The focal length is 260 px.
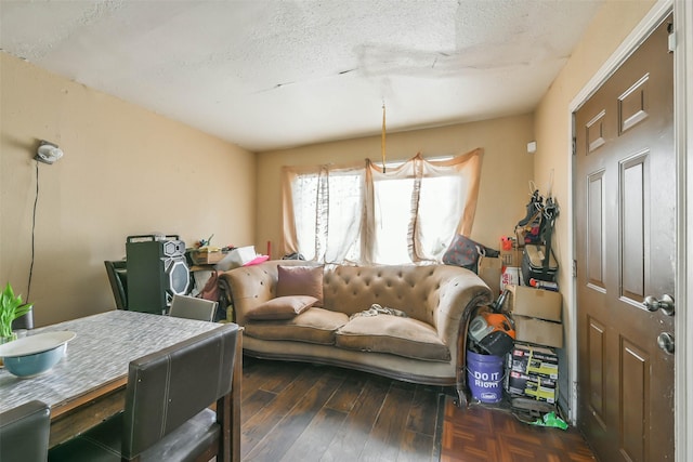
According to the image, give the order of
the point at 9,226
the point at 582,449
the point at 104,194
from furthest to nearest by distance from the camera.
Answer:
the point at 104,194 > the point at 9,226 > the point at 582,449

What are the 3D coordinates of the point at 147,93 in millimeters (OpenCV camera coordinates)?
(-1758, -1217, 2318)

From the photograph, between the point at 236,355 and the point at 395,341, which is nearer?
the point at 236,355

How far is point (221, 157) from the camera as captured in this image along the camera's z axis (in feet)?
11.3

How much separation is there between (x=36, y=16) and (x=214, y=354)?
2152mm

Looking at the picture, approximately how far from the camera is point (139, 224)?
2.57 metres

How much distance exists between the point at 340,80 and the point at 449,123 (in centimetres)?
146

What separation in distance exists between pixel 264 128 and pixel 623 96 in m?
2.97

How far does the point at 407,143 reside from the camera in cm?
314

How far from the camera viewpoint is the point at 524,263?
7.14 ft

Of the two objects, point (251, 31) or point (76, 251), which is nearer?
point (251, 31)

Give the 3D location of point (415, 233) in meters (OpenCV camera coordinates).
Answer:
(0.79, 0.02, 3.00)

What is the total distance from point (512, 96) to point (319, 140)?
84.9 inches

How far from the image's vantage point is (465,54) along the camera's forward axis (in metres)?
1.79

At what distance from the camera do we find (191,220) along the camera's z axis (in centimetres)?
305

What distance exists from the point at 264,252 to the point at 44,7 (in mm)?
2990

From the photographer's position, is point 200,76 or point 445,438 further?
point 200,76

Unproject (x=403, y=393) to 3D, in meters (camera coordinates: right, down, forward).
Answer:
(0.45, 1.28, 2.07)

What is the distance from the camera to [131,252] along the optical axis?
7.16 ft

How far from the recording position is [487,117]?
278 centimetres

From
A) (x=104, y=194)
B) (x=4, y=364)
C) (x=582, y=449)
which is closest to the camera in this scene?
(x=4, y=364)

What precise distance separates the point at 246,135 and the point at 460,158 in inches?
102

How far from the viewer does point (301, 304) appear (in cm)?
250
